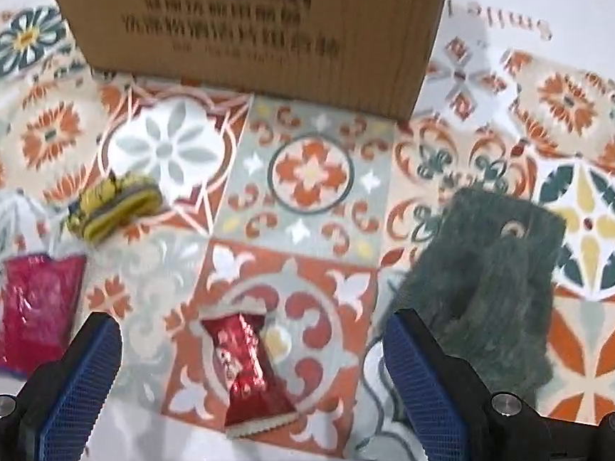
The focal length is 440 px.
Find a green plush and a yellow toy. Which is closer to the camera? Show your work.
Green plush: pixel (458, 283), depth ≈ 19.2 cm
Yellow toy: pixel (119, 200), depth ≈ 23.3 cm
Compare the depths: 19.2 < 23.3
Closer: green plush
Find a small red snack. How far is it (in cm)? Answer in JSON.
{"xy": [261, 405], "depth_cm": 18.4}
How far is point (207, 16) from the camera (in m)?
0.225
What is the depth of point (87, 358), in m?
0.094
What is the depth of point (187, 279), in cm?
23.2
